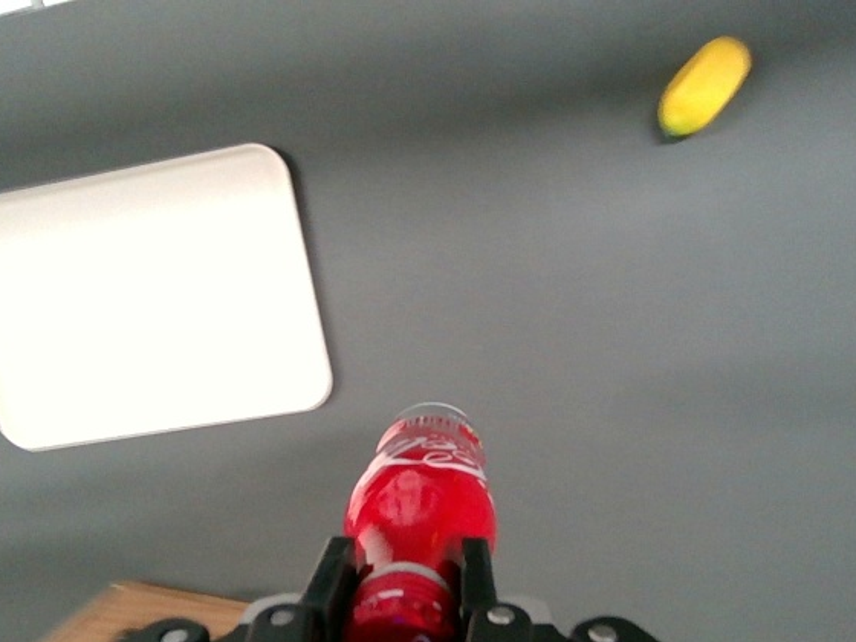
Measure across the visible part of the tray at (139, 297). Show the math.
True size ≈ 26.5 cm
Opposite edges: (108, 171), (161, 432)
Size in pixels = sqrt((161 - 108)^2 + (432 - 171)^2) = 266 px
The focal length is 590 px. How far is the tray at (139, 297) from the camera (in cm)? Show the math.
Distance from the camera = focal length * true size / size in pixels = 590 * 26.5 / 266 = 58.8 cm
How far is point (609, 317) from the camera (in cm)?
56.3
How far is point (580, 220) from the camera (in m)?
0.547
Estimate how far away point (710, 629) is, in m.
0.616
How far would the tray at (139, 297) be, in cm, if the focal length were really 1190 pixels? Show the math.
Distance from the camera = focal length * true size / size in pixels = 1190 * 26.5 / 266 = 118.6 cm
